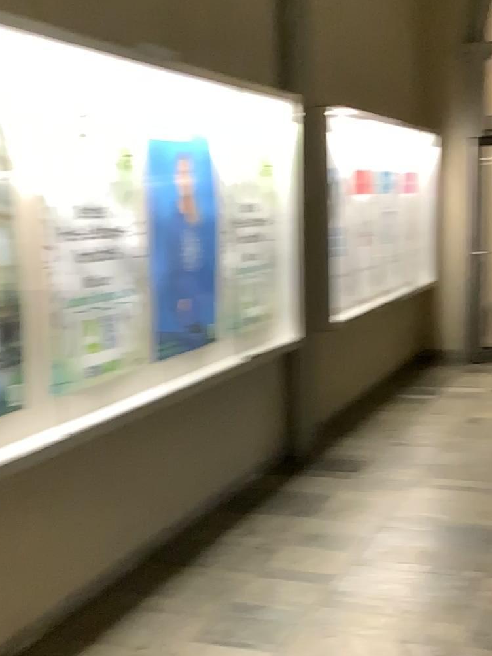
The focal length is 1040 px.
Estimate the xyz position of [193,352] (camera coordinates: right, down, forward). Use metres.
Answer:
(-0.25, 0.12, 4.99)

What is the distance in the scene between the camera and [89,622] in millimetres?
3975

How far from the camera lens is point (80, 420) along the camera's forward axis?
3.94 m

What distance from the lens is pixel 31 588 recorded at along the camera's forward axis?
3.71 meters

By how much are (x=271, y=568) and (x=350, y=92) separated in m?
2.65

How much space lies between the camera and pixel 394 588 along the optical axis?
4271mm

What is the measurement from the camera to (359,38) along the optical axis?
2.49m

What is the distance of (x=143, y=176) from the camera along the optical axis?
4450mm

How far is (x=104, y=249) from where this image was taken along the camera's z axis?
4142 mm

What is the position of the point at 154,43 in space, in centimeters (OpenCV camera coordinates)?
(-40, -123, 456)

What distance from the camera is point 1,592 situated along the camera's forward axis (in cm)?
352

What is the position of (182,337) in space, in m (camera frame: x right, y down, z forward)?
(-0.30, 0.05, 4.89)

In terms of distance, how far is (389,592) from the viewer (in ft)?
13.8
